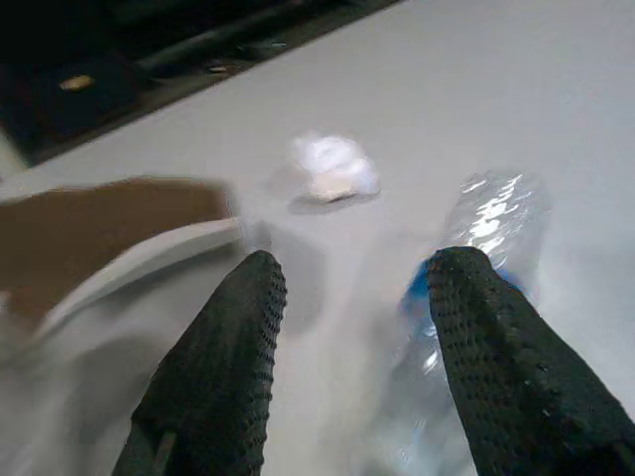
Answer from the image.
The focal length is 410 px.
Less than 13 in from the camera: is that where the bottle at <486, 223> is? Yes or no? yes
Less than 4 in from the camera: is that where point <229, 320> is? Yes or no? yes
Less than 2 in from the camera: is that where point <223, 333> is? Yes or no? no
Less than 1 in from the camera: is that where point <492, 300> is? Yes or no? no
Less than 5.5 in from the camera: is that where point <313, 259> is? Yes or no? no
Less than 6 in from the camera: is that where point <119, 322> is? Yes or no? no
